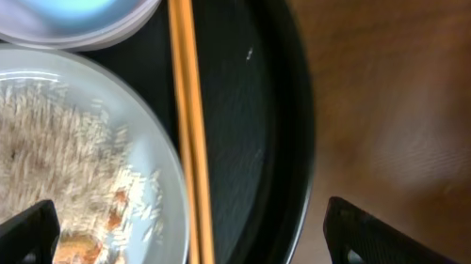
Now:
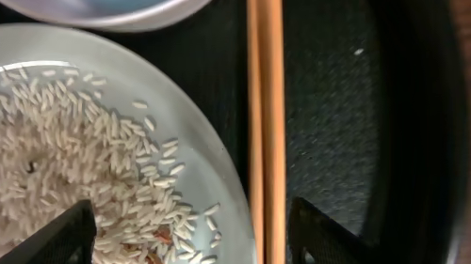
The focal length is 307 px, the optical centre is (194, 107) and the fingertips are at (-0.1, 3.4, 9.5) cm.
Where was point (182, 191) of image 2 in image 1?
[132, 162]
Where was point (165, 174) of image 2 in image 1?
[119, 149]
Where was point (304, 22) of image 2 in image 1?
[212, 34]
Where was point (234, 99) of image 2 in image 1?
[166, 95]
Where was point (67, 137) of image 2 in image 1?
[40, 128]
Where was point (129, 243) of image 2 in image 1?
[95, 202]
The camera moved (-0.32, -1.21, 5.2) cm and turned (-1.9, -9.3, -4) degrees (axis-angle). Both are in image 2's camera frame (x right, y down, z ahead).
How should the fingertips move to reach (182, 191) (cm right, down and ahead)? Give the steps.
Match in image 1: (132, 162)
Lens distortion: small
Corrected for the turn = (132, 162) rotated by (1.9, 9.3, 4) degrees = (180, 148)
Parallax in y = 148 - 191 = -43 px
Pixels from centre = 148 - 107 = 41 px
Depth = (focal length * move down - pixels from centre * move ahead) / parallax = (307 * (-1.21) - 41 * 5.2) / (-43) = (-371.47 - 213.2) / (-43) = -584.67 / (-43) = 13.6 cm
Right of the camera = (x - centre x) * depth / focal length = (182 - 194) * 13.6 / 307 = -0.5 cm
Down from the camera = (y - centre y) * depth / focal length = (191 - 107) * 13.6 / 307 = 3.7 cm
Offset = (right, down, depth) - fingertips = (-0.5, 3.7, 13.6) - (-0.1, 3.4, 9.5) = (-0.4, 0.3, 4.1) cm
Would closing now pinch that exact spot? no
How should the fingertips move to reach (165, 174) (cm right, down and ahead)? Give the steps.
Match in image 1: (119, 149)
Lens distortion: small
Corrected for the turn = (119, 149) rotated by (1.9, 9.3, 4) degrees = (168, 134)
Parallax in y = 134 - 174 = -40 px
Pixels from centre = 134 - 107 = 27 px
Depth = (focal length * move down - pixels from centre * move ahead) / parallax = (307 * (-1.21) - 27 * 5.2) / (-40) = (-371.47 - 140.4) / (-40) = -511.87 / (-40) = 12.8 cm
Right of the camera = (x - centre x) * depth / focal length = (165 - 194) * 12.8 / 307 = -1.2 cm
Down from the camera = (y - centre y) * depth / focal length = (174 - 107) * 12.8 / 307 = 2.8 cm
Offset = (right, down, depth) - fingertips = (-1.2, 2.8, 12.8) - (-0.1, 3.4, 9.5) = (-1.1, -0.6, 3.3) cm
Would closing now pinch that exact spot? no
